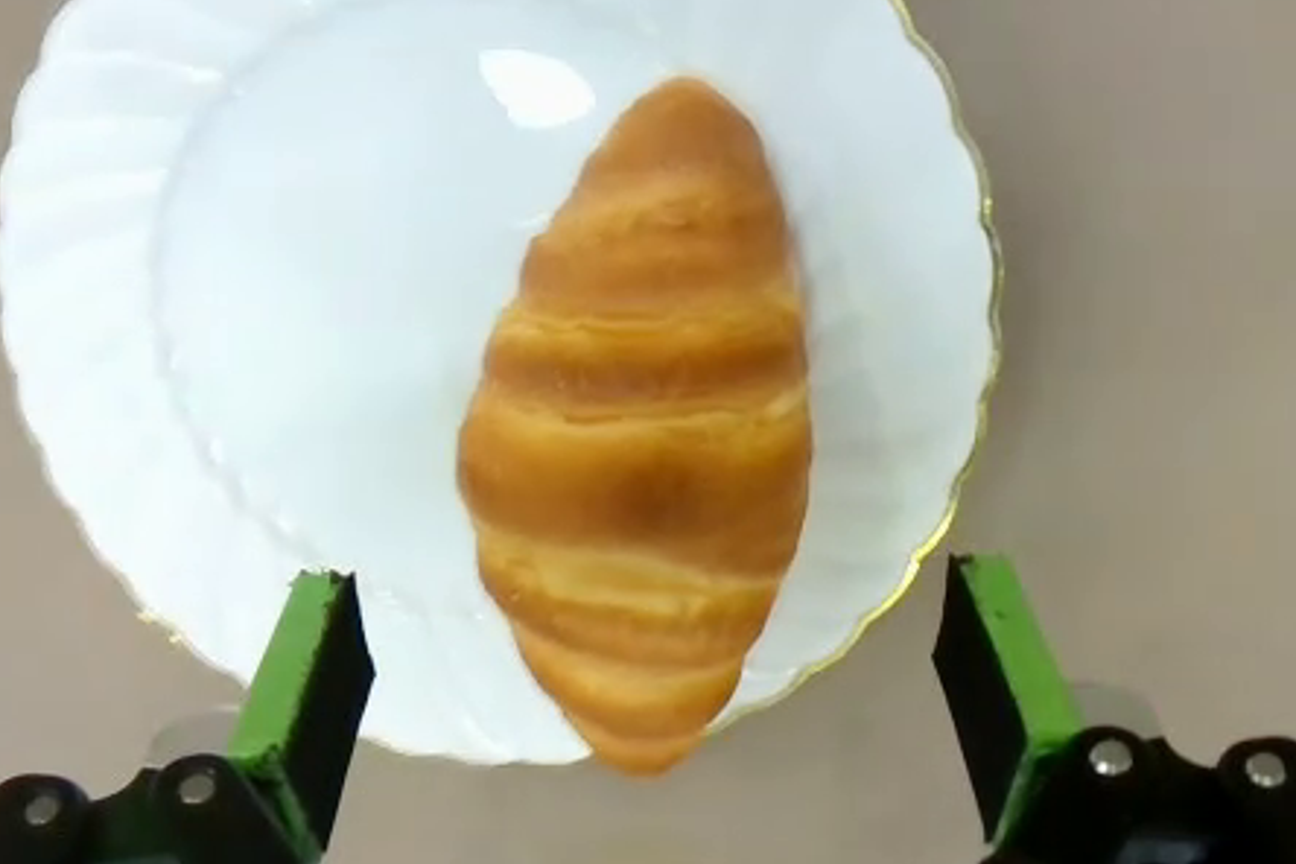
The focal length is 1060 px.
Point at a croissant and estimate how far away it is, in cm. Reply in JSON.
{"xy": [637, 424], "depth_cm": 18.1}
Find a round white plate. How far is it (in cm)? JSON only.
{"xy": [325, 89], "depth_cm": 20.3}
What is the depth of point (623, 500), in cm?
17.9
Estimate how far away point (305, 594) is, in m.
0.127
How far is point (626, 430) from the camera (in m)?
0.181
